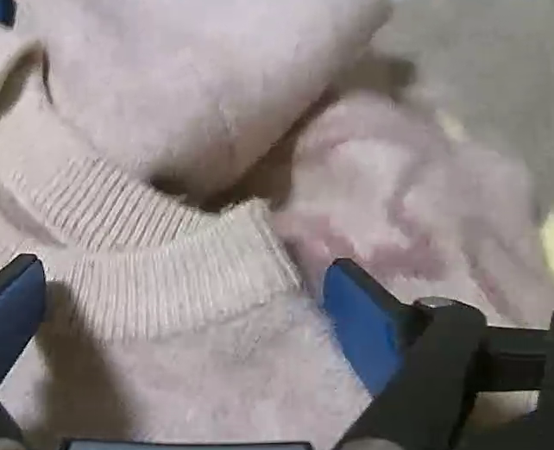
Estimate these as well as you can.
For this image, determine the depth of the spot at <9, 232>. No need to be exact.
6 in

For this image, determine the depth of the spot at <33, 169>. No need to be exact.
7 in

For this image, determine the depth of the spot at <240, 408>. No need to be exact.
6 in

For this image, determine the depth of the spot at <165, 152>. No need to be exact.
8 in

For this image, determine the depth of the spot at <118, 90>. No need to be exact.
8 in

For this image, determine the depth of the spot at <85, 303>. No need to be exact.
6 in

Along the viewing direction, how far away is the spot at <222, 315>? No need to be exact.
6 in

